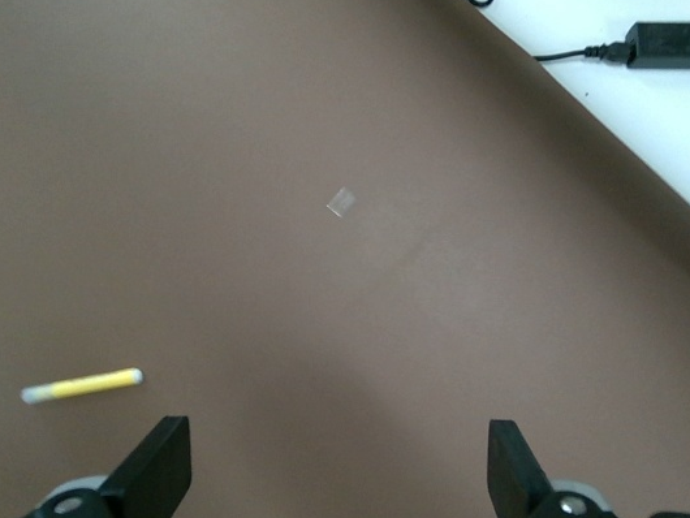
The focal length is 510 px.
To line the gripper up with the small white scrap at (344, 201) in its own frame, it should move 23 millimetres left and 68 millimetres up.
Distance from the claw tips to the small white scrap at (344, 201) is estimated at 431 millimetres.
